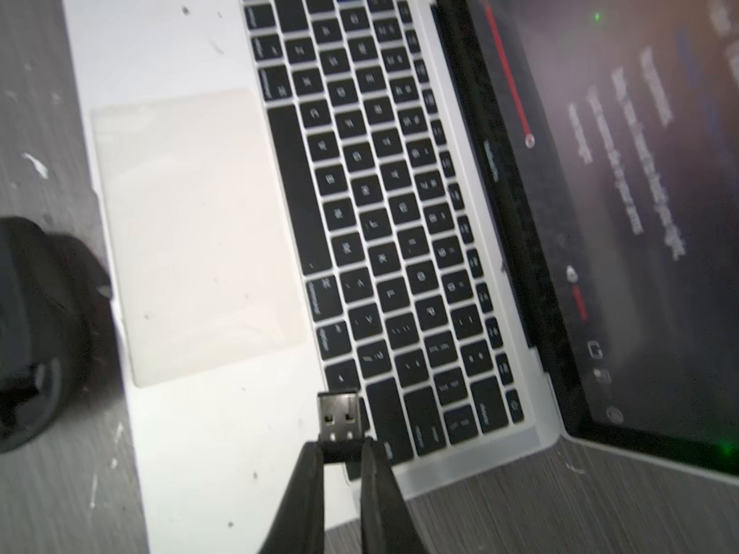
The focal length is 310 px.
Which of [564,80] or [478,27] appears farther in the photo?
[478,27]

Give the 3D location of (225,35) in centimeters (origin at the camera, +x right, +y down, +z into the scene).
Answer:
(-8.3, -12.9, 17.2)

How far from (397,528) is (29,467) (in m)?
0.184

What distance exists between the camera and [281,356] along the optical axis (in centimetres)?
15.8

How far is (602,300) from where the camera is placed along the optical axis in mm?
152

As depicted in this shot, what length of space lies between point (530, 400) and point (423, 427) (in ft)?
0.208

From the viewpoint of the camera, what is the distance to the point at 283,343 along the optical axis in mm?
159

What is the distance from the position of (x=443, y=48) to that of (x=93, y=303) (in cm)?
24.1

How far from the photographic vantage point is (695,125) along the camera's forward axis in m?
0.115

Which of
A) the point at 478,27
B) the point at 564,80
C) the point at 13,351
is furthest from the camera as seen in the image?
the point at 478,27

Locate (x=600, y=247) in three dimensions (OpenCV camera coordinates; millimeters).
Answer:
(104, -12, 149)

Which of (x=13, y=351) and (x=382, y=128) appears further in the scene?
(x=382, y=128)

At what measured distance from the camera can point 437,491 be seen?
0.167 meters

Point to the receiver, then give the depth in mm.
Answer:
(340, 416), 89 mm

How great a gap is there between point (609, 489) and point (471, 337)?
0.378 feet

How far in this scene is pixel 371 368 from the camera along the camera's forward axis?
0.543 feet

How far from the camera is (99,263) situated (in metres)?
0.150

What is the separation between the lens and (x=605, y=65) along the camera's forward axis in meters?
0.133
